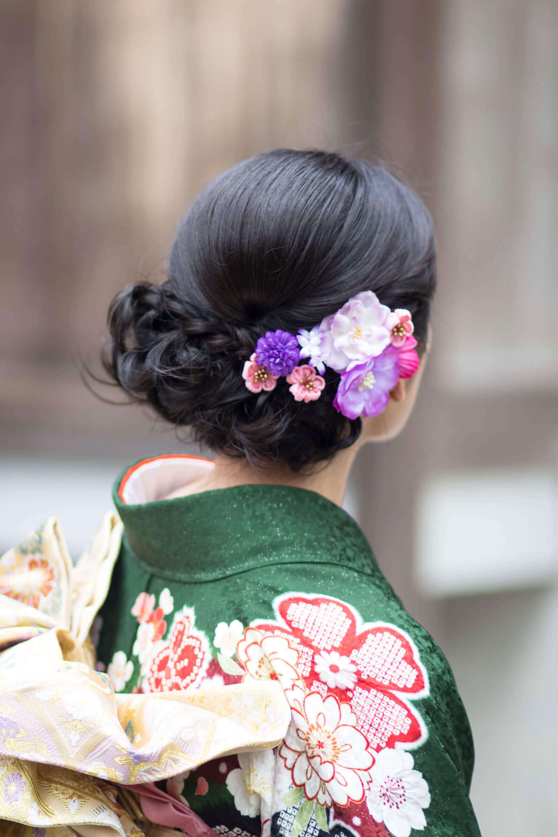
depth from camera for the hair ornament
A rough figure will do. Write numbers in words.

seventy-three centimetres

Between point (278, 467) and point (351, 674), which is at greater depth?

point (278, 467)

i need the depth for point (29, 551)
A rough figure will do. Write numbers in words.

eighty-four centimetres

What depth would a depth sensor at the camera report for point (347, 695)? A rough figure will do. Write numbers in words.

sixty-six centimetres

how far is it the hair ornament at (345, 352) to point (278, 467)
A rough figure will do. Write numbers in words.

eleven centimetres

